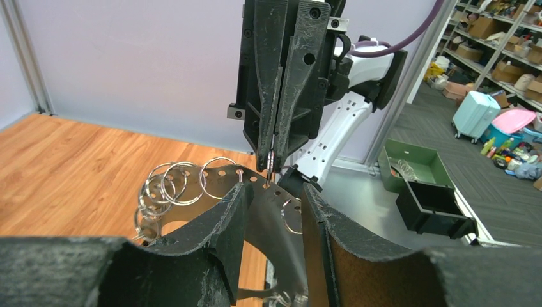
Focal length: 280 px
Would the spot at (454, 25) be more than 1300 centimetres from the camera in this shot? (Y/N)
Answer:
N
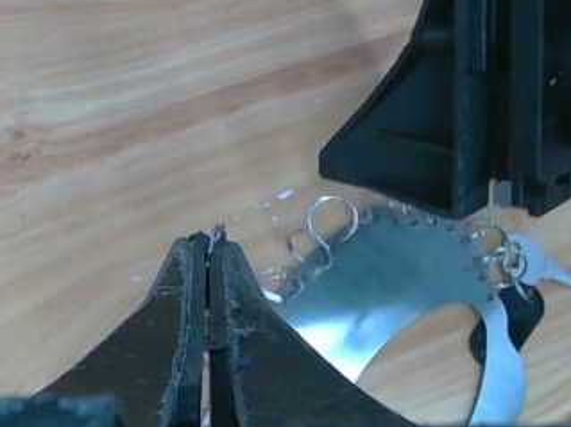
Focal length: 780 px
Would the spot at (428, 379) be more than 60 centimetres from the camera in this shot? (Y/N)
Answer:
N
